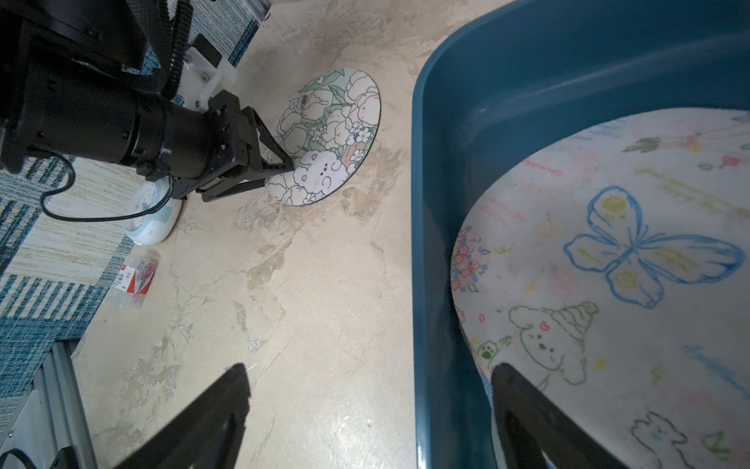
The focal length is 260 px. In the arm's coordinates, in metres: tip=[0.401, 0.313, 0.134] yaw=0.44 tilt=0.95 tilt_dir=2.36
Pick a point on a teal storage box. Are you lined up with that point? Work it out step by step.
Teal storage box: pixel (447, 121)
Where the gripper would land if lowered vertically: (410, 375)
Gap right in the picture ~ 0.030 m
Gap up in the picture ~ 0.171 m
Picture right, in the arm's axes = (cos(yaw), sin(yaw)) = (cos(0.44), sin(0.44)) = (0.905, 0.426)
Picture up, in the arm's axes = (-sin(yaw), cos(yaw)) = (-0.426, 0.905)
Move = gap right * picture right + gap up * picture up = 0.030 * (0.905, 0.426) + 0.171 * (-0.426, 0.905) = (-0.046, 0.168) m
Goal = tip + move = (0.401, 0.313) + (-0.046, 0.168) = (0.355, 0.481) m
Length of the move = sqrt((-0.046)**2 + 0.168**2) = 0.174 m
Lined up (within 0.02 m)? 0.174 >= 0.02, so no
